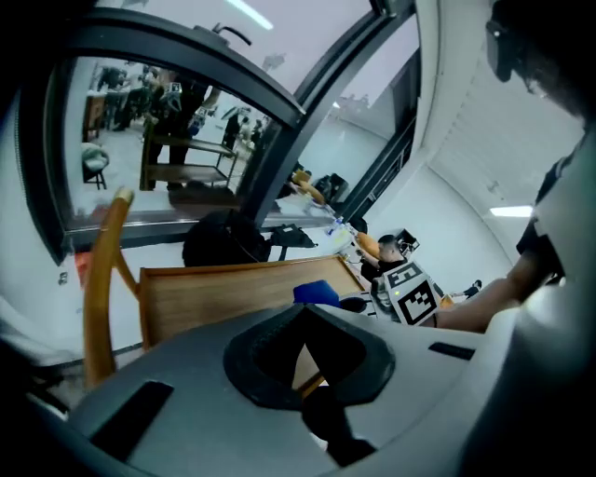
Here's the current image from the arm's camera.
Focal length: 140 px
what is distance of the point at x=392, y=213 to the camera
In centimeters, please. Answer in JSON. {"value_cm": 289.0}
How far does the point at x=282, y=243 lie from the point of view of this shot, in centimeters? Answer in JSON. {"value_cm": 92.9}
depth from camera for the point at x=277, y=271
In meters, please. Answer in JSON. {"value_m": 0.371}
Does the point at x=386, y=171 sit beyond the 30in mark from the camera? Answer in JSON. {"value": true}
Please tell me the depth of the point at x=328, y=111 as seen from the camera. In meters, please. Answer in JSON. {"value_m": 0.486}
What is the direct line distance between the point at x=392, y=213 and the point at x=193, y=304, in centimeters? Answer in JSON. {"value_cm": 359.1}
